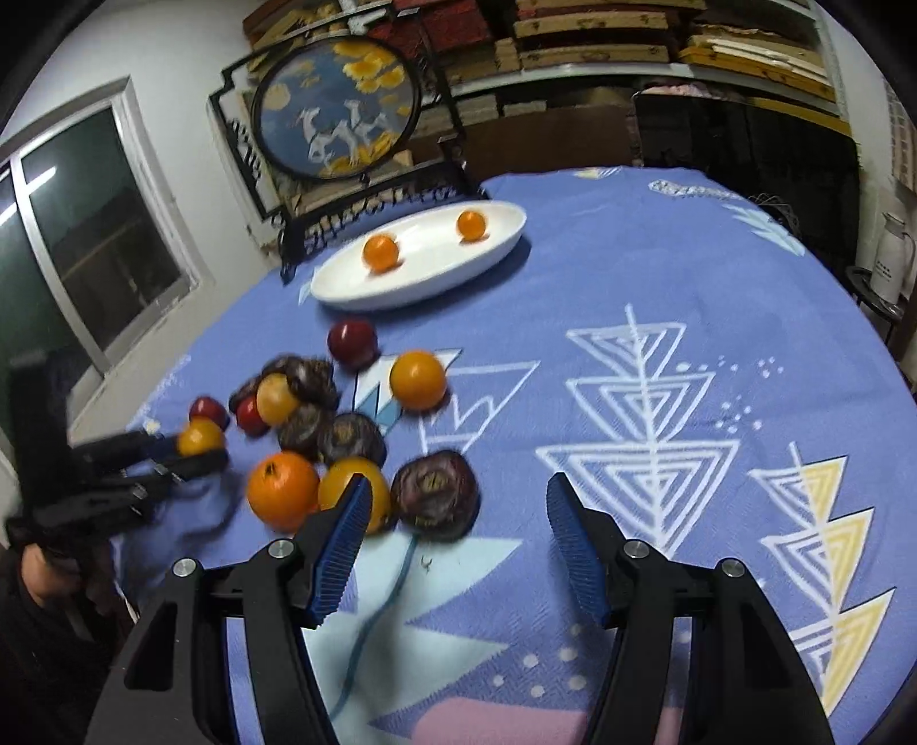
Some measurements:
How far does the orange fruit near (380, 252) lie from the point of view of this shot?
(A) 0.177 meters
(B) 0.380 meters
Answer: (B)
